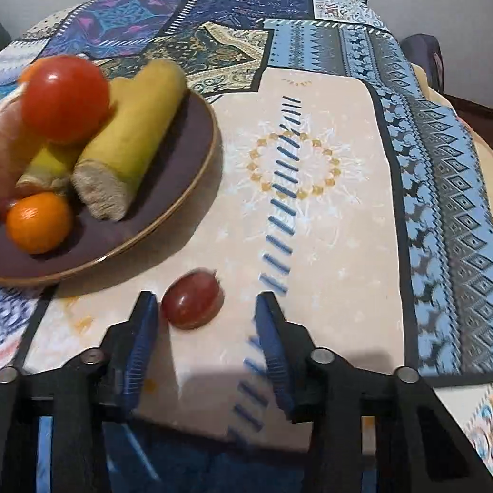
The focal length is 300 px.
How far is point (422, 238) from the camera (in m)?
0.125
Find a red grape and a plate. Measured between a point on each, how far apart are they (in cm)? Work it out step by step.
Red grape: pixel (192, 299), depth ≈ 11.4 cm
Plate: pixel (179, 162), depth ≈ 15.5 cm
Offset across the image ≈ 6.4 cm
Depth offset = 15.5 - 11.4 = 4.1 cm
Distance = √(offset across the image² + depth offset²) = √(6.4² + 4.1²) = 7.6 cm
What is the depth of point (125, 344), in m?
0.085
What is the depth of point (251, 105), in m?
0.195
